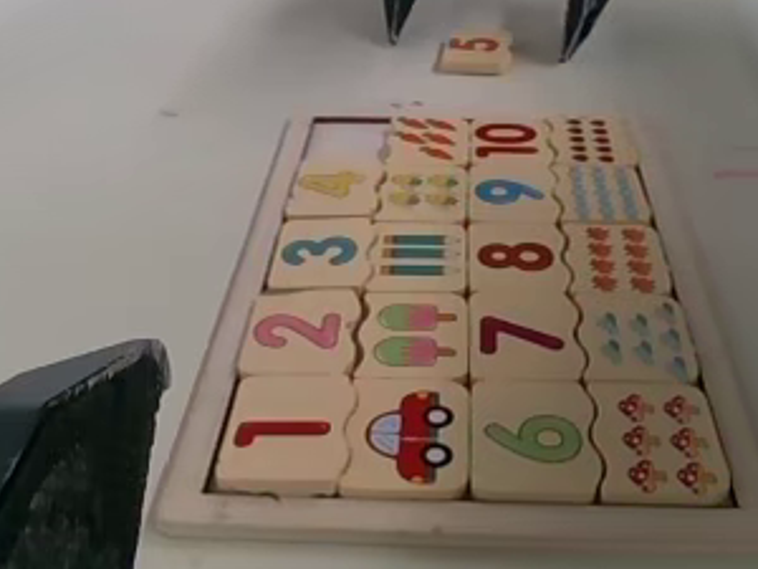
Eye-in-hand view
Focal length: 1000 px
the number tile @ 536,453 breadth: 26 mm
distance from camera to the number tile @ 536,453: 220 mm
